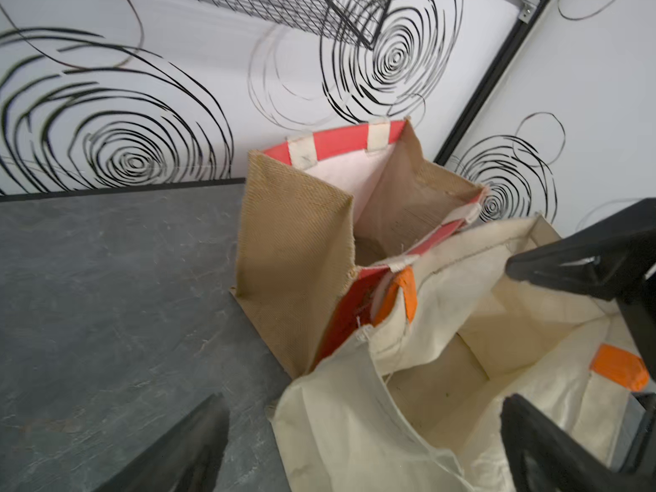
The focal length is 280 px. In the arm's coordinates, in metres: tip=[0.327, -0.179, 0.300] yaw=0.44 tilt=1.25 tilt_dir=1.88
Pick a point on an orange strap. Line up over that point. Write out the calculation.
Orange strap: at (614, 363)
Going straight down, the gripper lands at: (266, 485)
Error right in the picture ≈ 0.300 m
Error up in the picture ≈ 0.082 m
Picture right, in the arm's axes = (cos(yaw), sin(yaw)) = (cos(0.44), sin(0.44)) = (0.905, 0.426)
Picture up, in the arm's axes = (-sin(yaw), cos(yaw)) = (-0.426, 0.905)
Move = error right · picture right + error up · picture up = 0.300 · (0.905, 0.426) + 0.082 · (-0.426, 0.905) = (0.237, 0.202) m
New position = tip + move = (0.327, -0.179) + (0.237, 0.202) = (0.564, 0.023) m
Distance to move = √(0.237² + 0.202²) = 0.311 m
Already lined up (within 0.02 m)? 0.311 ≥ 0.02, so no
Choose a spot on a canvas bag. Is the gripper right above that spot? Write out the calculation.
Canvas bag: at (496, 337)
Going straight down, the gripper lands at: (266, 485)
Error right in the picture ≈ 0.309 m
Error up in the picture ≈ 0.174 m
Picture right, in the arm's axes = (cos(yaw), sin(yaw)) = (cos(0.44), sin(0.44)) = (0.905, 0.426)
Picture up, in the arm's axes = (-sin(yaw), cos(yaw)) = (-0.426, 0.905)
Move = error right · picture right + error up · picture up = 0.309 · (0.905, 0.426) + 0.174 · (-0.426, 0.905) = (0.206, 0.289) m
New position = tip + move = (0.327, -0.179) + (0.206, 0.289) = (0.533, 0.110) m
Distance to move = √(0.206² + 0.289²) = 0.355 m
Lined up (within 0.02 m)? 0.355 ≥ 0.02, so no
